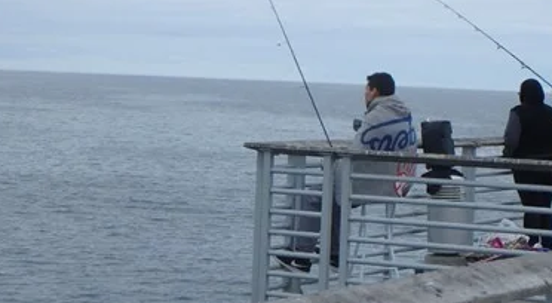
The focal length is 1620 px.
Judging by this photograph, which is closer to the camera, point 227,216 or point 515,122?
point 515,122

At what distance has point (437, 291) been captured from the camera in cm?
303

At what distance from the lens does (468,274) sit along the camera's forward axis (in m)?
3.21

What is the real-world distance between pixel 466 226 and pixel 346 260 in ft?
2.97

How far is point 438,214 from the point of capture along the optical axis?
37.6 ft

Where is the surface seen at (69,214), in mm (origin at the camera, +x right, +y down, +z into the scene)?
(-5505, 1677, 43399)

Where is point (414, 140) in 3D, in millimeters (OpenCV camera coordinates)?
(893, -71, 10413)

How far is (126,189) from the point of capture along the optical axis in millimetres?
52562

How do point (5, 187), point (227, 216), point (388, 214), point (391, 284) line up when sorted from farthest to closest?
point (5, 187)
point (227, 216)
point (388, 214)
point (391, 284)

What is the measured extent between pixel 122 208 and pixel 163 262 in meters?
12.4

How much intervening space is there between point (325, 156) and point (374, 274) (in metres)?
2.38

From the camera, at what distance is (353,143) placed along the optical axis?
34.0ft

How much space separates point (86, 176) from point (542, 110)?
48142 millimetres

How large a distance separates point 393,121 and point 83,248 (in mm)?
25702

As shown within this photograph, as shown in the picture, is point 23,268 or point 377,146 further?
point 23,268

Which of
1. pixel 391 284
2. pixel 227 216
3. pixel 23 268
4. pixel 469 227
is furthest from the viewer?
pixel 227 216

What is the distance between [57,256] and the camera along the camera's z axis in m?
33.8

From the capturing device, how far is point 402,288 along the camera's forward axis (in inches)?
117

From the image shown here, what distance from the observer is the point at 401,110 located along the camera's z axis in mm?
10398

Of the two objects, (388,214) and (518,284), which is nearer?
(518,284)

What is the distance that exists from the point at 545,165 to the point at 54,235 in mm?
29907

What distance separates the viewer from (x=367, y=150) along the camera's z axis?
9684 mm

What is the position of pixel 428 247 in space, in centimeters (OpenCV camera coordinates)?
(89, 56, 943)
